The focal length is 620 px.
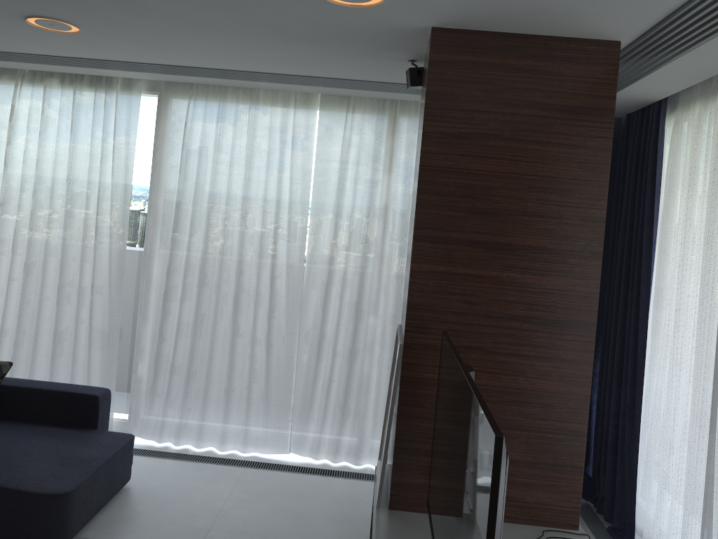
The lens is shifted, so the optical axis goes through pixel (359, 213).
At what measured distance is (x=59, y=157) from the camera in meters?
4.48

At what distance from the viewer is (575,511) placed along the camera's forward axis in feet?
8.46

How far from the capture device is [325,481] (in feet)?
13.2

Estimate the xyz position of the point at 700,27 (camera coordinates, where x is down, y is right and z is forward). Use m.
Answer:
(-0.71, 1.29, 2.34)

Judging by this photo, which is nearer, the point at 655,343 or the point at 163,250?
the point at 655,343

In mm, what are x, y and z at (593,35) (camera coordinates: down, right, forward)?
(-736, 967, 2554)

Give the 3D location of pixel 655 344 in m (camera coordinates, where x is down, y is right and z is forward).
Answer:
(0.74, 1.69, 3.54)

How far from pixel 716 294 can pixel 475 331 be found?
133 centimetres

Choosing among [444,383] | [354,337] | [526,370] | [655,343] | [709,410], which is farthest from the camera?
[354,337]

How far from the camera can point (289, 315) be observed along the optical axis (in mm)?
4326

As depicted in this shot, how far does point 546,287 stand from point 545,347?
249 mm

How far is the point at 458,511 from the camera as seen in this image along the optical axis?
169 cm

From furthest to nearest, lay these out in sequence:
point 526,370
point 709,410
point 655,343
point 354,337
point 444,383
point 354,337 → point 655,343 → point 709,410 → point 526,370 → point 444,383

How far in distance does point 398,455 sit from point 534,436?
57 cm

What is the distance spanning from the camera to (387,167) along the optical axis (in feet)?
14.2

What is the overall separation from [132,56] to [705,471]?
12.4ft

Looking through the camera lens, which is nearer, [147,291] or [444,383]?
[444,383]

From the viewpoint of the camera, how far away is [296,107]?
4.31m

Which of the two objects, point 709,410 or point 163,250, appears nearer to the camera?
point 709,410

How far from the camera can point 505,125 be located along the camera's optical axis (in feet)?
8.56

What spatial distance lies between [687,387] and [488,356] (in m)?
1.32

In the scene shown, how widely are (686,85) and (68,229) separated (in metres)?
4.04

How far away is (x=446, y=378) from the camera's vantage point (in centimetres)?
223
